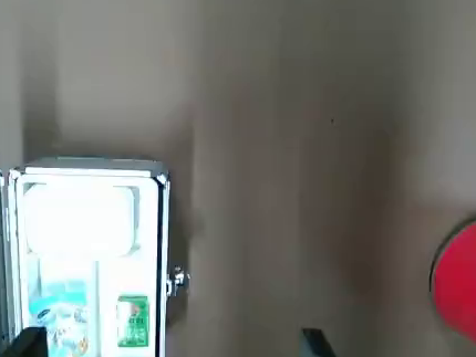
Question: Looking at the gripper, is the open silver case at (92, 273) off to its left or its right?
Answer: Left.

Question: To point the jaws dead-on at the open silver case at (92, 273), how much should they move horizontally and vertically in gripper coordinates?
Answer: 11.7 centimetres to the left, 7.8 centimetres down.

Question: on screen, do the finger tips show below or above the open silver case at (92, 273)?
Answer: Below.

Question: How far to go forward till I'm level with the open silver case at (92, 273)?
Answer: Approx. 31.9 centimetres.

